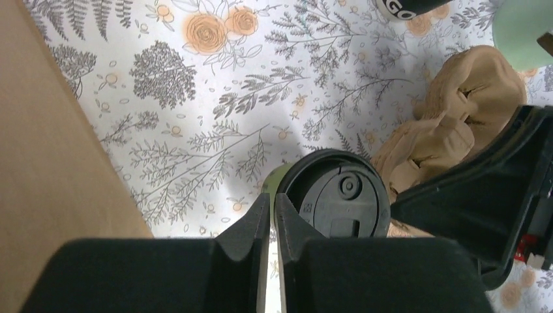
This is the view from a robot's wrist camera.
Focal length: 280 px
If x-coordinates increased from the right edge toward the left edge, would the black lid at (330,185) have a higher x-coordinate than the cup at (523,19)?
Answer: yes
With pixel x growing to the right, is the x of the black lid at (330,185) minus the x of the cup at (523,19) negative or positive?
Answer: negative
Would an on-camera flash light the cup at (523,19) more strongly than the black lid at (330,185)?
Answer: no
